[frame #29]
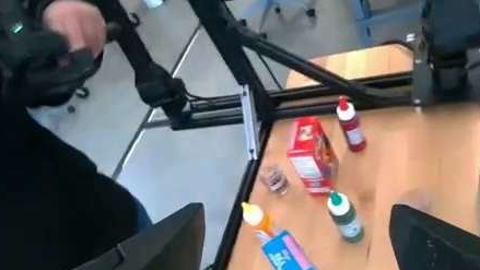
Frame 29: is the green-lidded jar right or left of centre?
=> right
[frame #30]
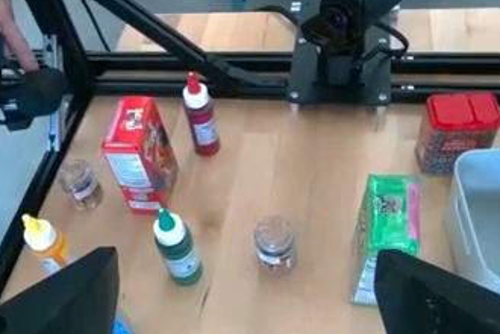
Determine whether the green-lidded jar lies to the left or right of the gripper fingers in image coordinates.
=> left
